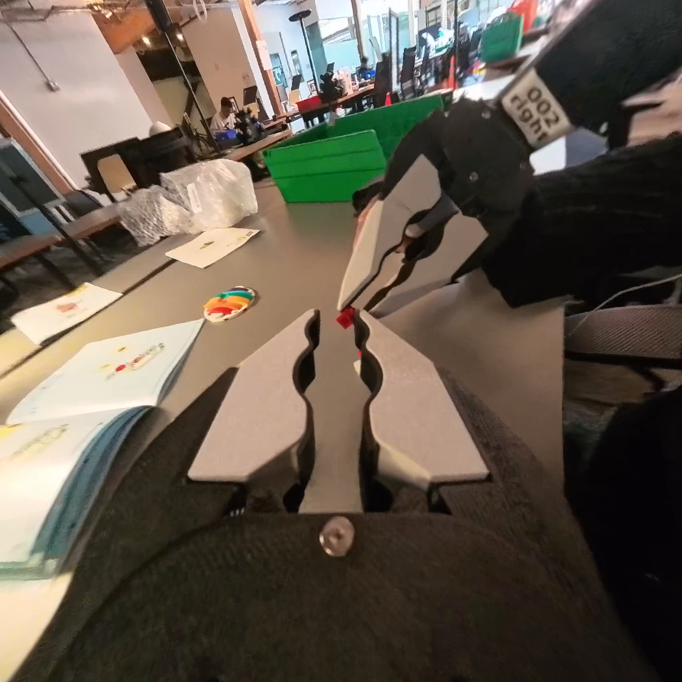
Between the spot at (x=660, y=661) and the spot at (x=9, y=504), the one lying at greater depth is the spot at (x=9, y=504).
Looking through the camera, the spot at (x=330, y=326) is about 0.273 m away.
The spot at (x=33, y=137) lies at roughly 4.533 m from the camera.
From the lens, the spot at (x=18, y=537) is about 0.161 m away.
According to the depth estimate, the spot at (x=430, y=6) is 4.463 m from the camera.
